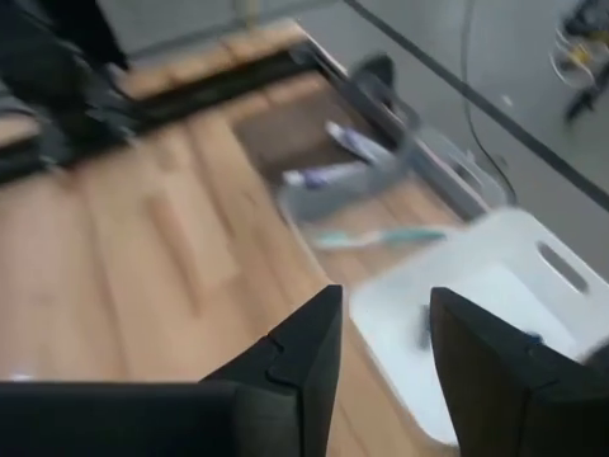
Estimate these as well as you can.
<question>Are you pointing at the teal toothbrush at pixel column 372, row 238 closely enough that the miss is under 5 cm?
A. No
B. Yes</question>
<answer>A.</answer>
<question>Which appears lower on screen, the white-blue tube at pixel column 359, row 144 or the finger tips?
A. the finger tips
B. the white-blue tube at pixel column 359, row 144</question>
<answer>A.</answer>
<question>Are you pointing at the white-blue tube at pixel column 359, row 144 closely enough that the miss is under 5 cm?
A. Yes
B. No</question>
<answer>A.</answer>
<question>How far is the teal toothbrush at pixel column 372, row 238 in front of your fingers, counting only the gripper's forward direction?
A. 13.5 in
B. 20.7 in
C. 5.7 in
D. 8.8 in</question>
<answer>A.</answer>
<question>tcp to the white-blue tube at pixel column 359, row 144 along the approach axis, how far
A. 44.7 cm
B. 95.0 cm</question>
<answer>A.</answer>
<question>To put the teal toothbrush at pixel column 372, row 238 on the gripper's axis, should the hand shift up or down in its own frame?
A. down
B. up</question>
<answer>A.</answer>
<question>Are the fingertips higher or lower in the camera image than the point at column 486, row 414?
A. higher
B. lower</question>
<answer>A.</answer>
